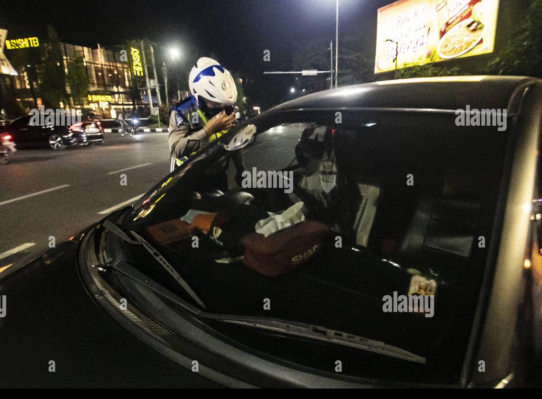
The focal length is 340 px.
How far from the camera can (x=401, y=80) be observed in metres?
1.65

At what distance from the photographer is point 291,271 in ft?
4.45

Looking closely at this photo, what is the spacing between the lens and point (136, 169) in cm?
895

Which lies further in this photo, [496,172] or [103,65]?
[103,65]

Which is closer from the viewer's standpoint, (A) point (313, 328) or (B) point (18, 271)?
(A) point (313, 328)

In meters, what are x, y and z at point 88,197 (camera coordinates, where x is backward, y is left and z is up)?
(-6.05, 3.26, 0.04)

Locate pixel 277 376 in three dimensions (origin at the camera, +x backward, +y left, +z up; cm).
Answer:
(-88, -2, -46)

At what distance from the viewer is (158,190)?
187 cm

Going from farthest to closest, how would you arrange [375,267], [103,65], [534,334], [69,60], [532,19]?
[103,65] → [69,60] → [532,19] → [375,267] → [534,334]

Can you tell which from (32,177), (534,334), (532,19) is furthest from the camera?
(532,19)

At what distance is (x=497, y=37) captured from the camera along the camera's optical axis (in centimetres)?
1890

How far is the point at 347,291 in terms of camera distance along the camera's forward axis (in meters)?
1.26

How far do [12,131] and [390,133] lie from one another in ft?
52.8

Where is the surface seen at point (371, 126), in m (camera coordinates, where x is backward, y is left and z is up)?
(-1.86, -0.54, 0.39)

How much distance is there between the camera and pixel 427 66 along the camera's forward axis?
25.0 metres

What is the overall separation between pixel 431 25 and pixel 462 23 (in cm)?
272

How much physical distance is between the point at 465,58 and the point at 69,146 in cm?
2319

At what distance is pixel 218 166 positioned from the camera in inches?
89.1

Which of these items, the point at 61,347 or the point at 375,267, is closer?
the point at 61,347

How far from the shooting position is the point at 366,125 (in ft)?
6.02

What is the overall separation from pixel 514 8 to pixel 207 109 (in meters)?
28.0

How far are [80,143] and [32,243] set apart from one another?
11644 mm

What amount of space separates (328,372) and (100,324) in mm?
717
